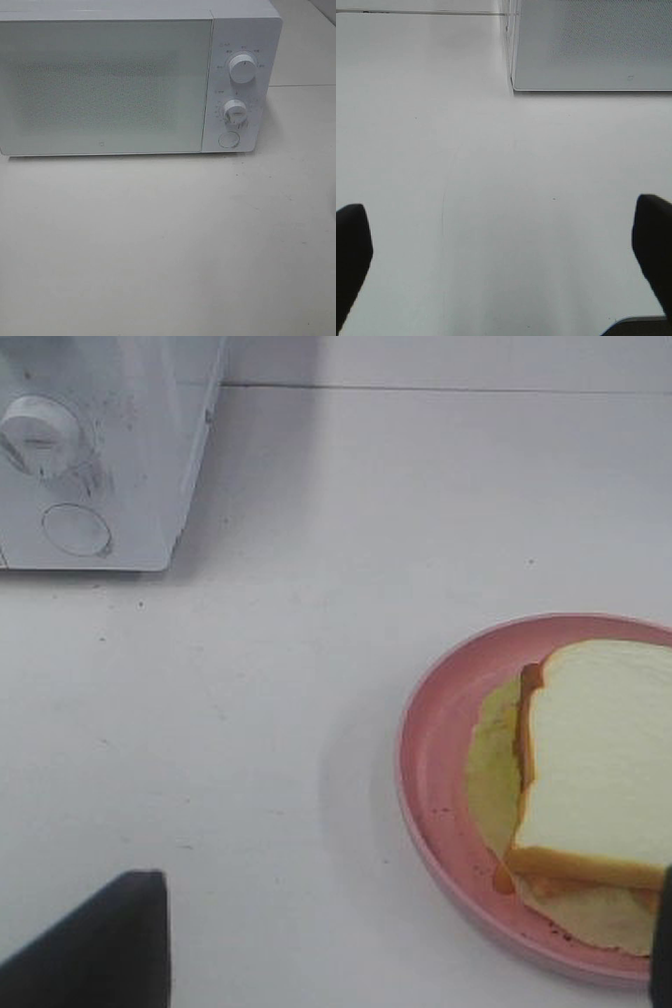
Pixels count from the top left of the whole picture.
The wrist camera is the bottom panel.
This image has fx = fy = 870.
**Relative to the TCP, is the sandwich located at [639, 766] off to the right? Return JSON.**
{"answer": true}

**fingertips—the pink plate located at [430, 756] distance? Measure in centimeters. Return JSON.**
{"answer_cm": 31}

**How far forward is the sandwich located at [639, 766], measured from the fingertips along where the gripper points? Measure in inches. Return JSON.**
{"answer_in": 10}

